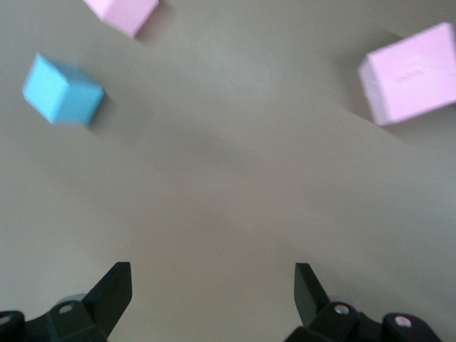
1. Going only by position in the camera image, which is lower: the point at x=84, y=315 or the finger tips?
the point at x=84, y=315
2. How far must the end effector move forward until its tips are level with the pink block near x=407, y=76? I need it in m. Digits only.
0.083
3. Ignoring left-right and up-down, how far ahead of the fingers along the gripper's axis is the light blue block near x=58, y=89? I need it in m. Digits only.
0.193
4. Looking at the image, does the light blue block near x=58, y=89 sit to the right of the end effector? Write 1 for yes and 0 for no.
0
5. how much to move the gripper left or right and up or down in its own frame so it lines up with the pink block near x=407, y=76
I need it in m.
0.163 right and 0.139 up
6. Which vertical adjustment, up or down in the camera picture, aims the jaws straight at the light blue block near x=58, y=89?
up
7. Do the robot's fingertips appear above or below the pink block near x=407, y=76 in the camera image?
below
